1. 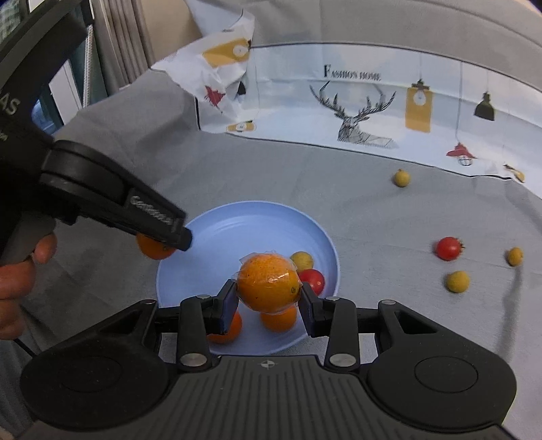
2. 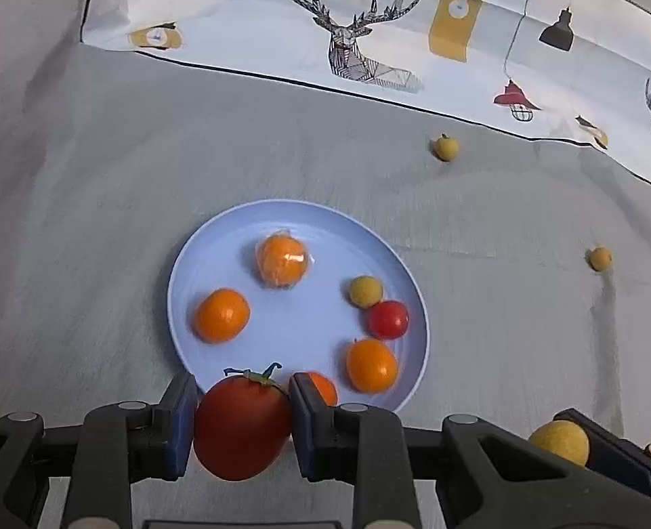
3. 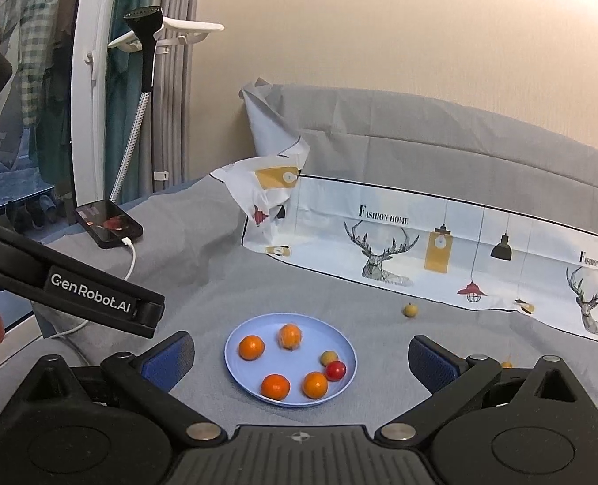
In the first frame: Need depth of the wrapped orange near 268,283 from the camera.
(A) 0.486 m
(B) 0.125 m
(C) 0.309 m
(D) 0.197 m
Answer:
(B) 0.125 m
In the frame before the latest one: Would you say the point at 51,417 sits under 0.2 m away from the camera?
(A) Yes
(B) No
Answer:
(B) No
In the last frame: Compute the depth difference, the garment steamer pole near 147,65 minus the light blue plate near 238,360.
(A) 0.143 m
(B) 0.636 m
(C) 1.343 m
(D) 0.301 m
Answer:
(D) 0.301 m
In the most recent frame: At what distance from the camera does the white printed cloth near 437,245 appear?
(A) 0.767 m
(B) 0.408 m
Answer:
(A) 0.767 m
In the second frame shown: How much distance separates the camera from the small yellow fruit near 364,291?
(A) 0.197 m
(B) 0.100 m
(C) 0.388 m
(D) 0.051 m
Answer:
(C) 0.388 m
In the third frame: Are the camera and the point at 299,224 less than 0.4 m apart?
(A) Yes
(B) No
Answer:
(B) No
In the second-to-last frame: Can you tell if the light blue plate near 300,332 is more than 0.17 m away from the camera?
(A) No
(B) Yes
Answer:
(B) Yes
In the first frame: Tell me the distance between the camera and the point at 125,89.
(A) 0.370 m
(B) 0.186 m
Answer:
(A) 0.370 m
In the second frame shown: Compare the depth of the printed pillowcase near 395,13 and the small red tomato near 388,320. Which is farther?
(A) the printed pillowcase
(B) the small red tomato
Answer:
(A) the printed pillowcase
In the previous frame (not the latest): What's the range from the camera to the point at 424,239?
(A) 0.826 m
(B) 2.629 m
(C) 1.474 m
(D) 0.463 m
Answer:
(D) 0.463 m
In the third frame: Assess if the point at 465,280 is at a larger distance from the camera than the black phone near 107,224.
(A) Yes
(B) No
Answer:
(A) Yes
